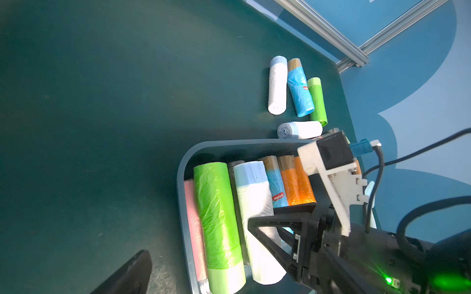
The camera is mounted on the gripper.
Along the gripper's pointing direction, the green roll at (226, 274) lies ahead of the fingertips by 4.9 centimetres.
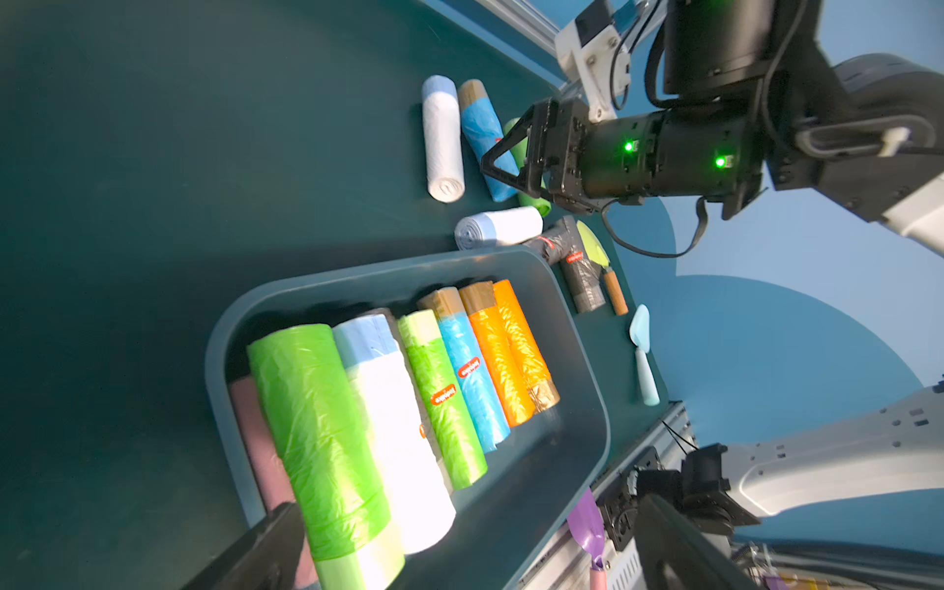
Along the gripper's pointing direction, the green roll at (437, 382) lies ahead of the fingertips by 16.5 centimetres.
